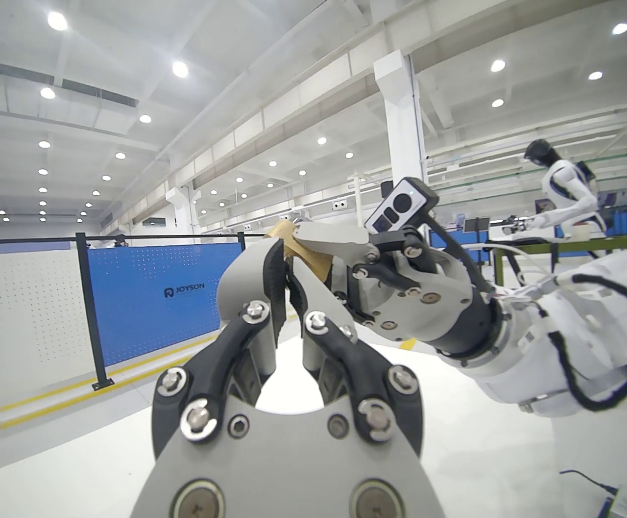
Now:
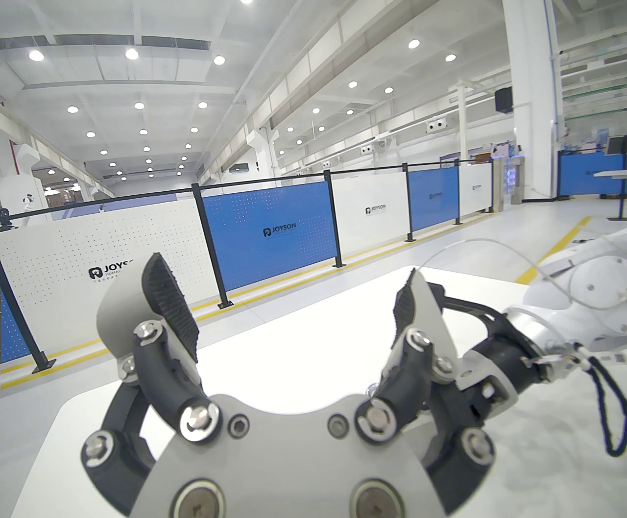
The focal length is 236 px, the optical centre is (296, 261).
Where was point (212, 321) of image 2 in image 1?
[83, 407]
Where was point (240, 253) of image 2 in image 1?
[131, 317]
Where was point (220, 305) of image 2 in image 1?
[96, 385]
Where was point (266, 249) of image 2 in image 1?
[167, 312]
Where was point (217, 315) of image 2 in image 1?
[91, 399]
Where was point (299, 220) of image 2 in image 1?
[208, 280]
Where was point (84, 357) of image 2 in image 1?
out of view
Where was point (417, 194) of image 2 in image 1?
hidden
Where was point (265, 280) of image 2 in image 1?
[162, 350]
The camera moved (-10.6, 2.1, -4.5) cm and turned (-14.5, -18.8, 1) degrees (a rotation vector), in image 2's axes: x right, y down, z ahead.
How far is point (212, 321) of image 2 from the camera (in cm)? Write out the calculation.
Same point in image 1: (83, 407)
Lens distortion: too large to triangulate
Estimated depth ≈ 197.1 cm
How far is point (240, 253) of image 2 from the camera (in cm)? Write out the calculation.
Same point in image 1: (131, 317)
Lens distortion: small
Without the rotation = (131, 317) rotated by (14.5, 18.8, -1) degrees = (231, 254)
Disparity in x = 231 − 240 = -9 px, too small to triangulate
Estimated depth ≈ 232.0 cm
